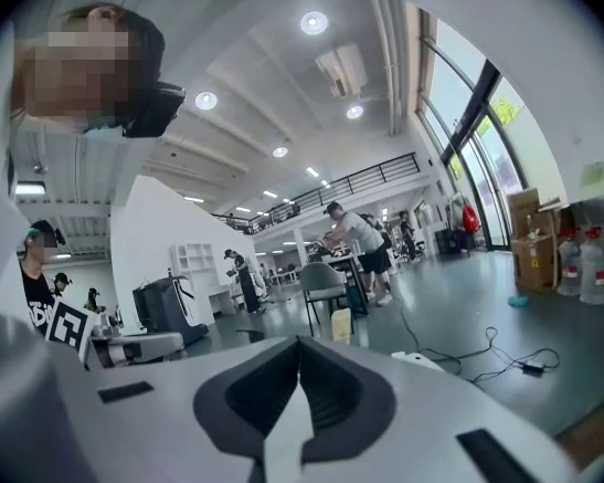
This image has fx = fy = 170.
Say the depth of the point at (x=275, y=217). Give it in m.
8.09 m
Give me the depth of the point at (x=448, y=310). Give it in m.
1.26 m
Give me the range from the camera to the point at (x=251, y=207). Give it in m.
9.25 m
